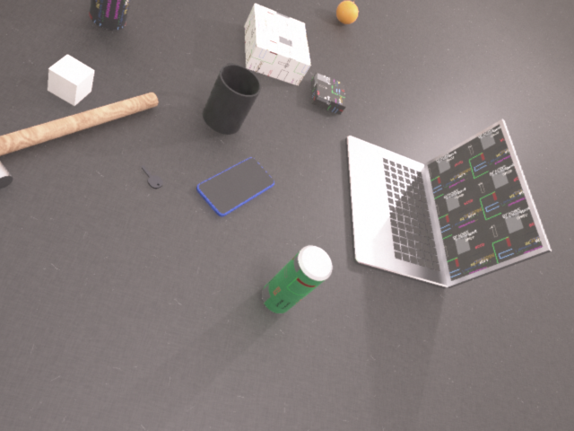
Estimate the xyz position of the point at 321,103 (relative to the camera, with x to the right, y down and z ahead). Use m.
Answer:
(0.079, -0.254, 1.021)

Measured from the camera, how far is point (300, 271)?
60.3 cm

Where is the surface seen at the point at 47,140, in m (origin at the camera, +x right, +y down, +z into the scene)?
(-0.354, -0.111, 0.670)

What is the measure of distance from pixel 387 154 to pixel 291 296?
0.51 metres

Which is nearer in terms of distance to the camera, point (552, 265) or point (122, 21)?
point (122, 21)

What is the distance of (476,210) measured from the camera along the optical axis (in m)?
0.91

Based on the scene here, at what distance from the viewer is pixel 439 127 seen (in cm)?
122.4

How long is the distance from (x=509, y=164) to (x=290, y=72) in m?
0.50

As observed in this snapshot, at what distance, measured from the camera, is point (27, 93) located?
0.71 meters

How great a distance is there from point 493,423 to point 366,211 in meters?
0.44

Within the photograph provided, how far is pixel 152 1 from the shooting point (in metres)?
0.96

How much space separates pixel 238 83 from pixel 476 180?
0.53 meters

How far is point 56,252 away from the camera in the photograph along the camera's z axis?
0.60 metres

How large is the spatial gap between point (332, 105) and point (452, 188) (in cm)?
32.5

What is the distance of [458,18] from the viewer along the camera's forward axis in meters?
1.73

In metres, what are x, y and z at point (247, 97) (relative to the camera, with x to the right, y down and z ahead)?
(-0.067, -0.204, 0.781)

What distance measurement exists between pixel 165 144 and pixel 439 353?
60.9cm

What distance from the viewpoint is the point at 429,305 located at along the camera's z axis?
2.800 feet

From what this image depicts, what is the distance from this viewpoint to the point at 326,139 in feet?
3.21
